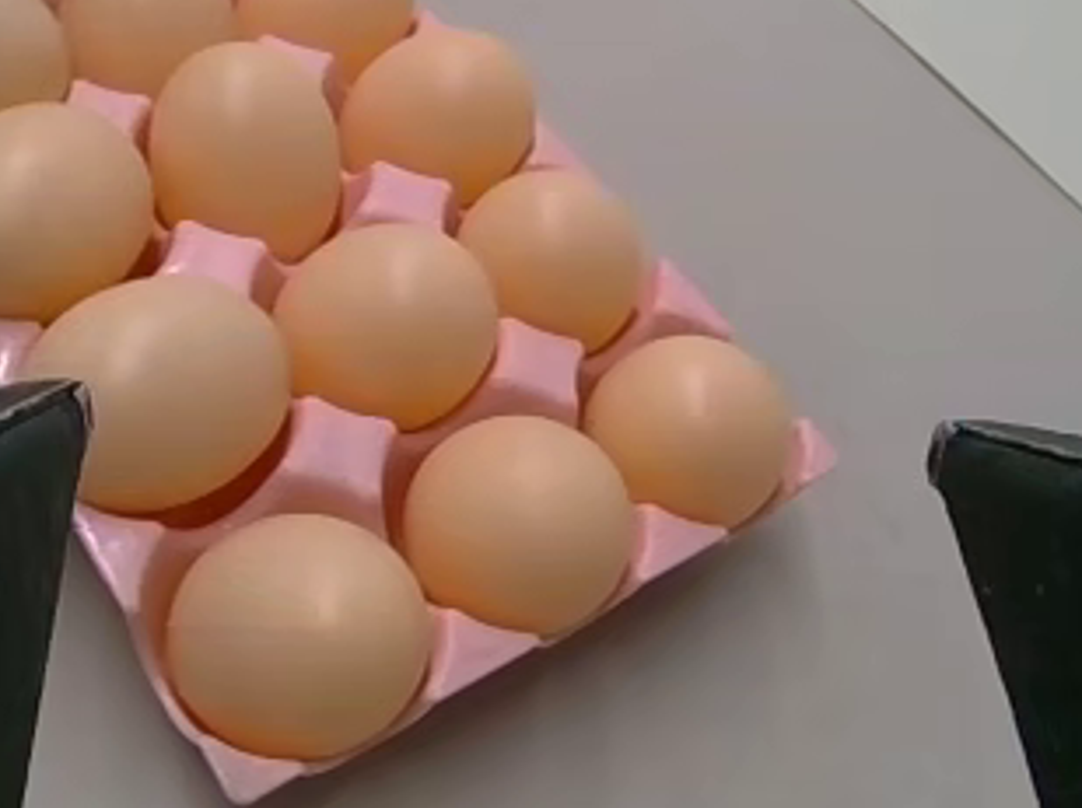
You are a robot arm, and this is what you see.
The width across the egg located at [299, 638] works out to 0.041 meters.
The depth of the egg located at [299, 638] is 0.211 meters.
